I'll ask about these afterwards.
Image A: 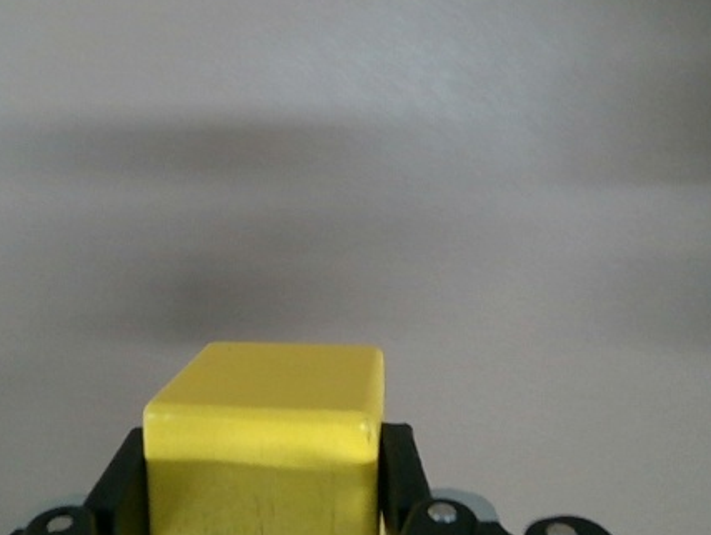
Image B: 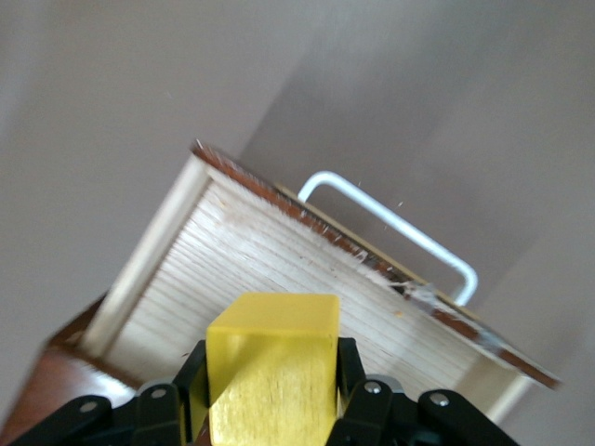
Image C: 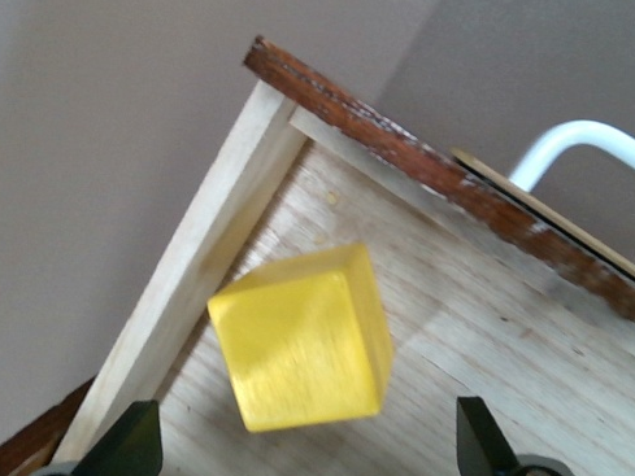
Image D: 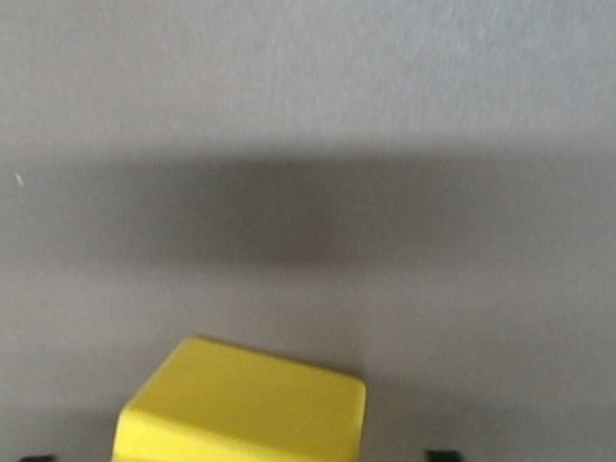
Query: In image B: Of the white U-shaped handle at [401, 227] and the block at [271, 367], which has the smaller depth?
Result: the block
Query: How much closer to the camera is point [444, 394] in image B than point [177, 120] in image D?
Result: 79 millimeters
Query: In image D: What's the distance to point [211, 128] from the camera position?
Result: 184 millimeters
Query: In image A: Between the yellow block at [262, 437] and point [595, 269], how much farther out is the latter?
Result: 231 millimeters
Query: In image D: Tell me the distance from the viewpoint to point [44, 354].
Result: 202 millimeters
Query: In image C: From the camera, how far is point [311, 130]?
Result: 155 millimeters
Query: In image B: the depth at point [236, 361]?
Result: 137 millimeters
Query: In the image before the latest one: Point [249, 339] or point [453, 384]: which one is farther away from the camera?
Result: point [453, 384]
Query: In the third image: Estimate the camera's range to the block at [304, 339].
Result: 162 millimeters
